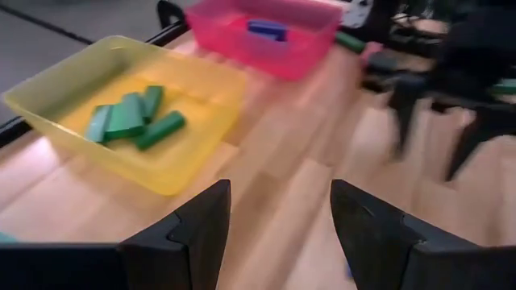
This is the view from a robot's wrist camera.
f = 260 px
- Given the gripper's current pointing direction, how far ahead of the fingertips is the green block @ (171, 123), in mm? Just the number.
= 255
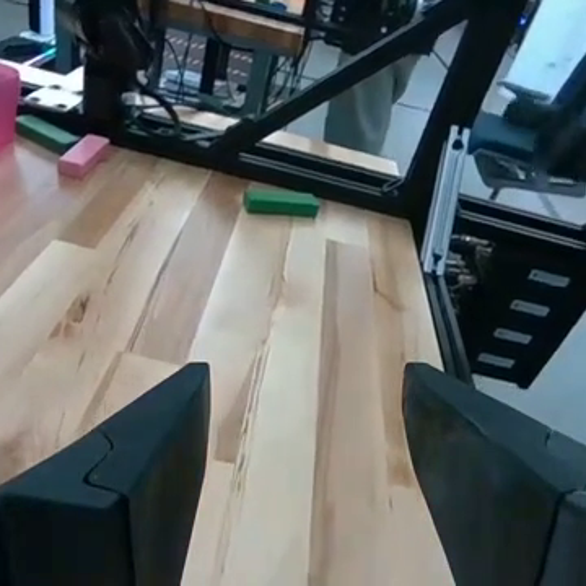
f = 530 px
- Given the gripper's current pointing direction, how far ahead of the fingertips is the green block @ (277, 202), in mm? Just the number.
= 433
